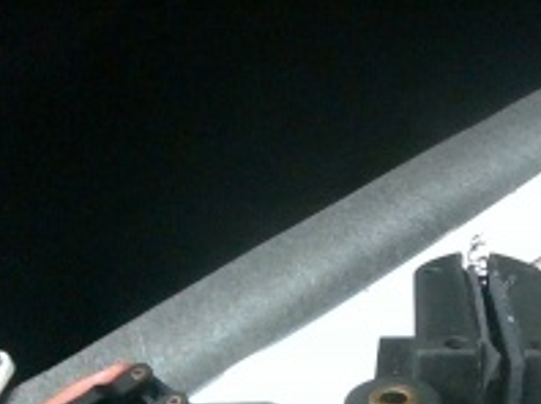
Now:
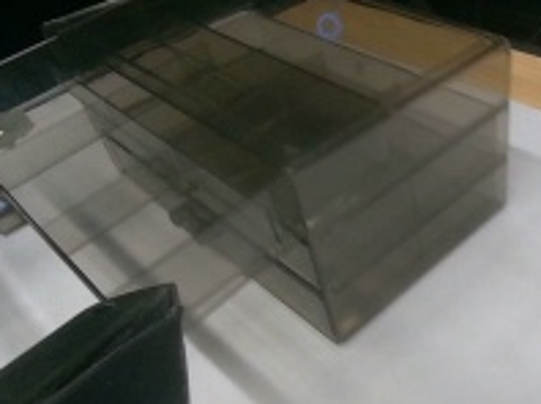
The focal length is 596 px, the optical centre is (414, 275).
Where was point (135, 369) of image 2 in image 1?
on the gripper
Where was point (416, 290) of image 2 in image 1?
out of view
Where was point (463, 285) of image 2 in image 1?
out of view
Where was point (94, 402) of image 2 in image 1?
on the gripper
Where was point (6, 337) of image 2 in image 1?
out of view
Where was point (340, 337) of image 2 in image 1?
out of view
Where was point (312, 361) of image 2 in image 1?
out of view
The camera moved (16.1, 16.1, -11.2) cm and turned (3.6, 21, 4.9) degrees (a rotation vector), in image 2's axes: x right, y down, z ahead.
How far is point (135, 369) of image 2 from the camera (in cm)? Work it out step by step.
Match in image 1: it moves with the camera, so can't triangulate
Estimated depth ≈ 7.3 cm
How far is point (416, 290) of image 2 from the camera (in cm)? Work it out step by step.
Match in image 1: out of view, so can't triangulate
Estimated depth ≈ 31.1 cm
